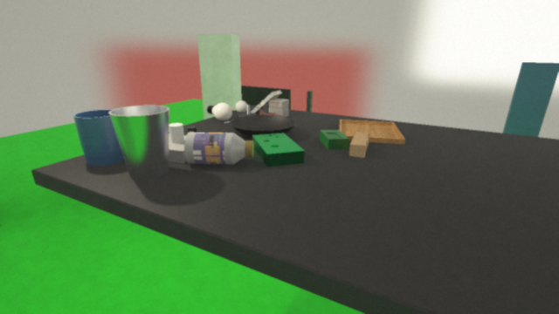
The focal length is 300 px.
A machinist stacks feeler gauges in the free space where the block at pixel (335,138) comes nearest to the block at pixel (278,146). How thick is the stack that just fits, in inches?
~3.1 inches
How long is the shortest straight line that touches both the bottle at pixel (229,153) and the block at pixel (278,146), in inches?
~0.6 inches
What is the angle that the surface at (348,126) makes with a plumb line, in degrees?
~89°
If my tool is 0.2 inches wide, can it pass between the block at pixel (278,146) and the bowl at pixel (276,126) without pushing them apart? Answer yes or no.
Yes
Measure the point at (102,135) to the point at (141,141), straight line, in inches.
~4.7 inches
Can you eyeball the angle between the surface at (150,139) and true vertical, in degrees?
~7°
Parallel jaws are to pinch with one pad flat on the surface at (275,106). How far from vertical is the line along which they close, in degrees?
~90°
